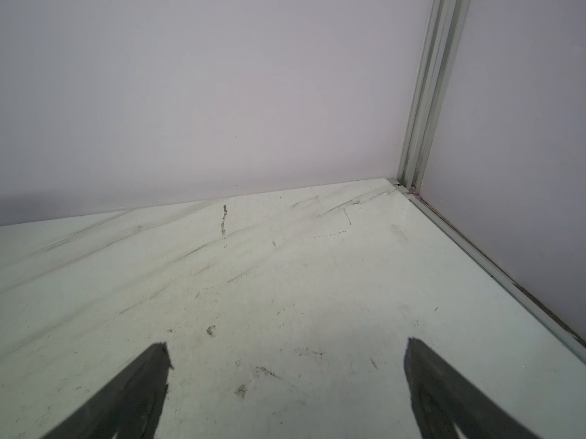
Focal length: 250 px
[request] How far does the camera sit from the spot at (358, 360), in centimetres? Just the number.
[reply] 19.9
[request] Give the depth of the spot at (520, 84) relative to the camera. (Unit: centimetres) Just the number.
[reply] 28.0
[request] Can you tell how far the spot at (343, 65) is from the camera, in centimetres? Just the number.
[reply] 36.0
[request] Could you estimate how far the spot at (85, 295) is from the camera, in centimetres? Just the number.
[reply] 24.9
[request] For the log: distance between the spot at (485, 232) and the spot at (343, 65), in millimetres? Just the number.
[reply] 295
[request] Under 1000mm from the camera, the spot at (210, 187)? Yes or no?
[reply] Yes
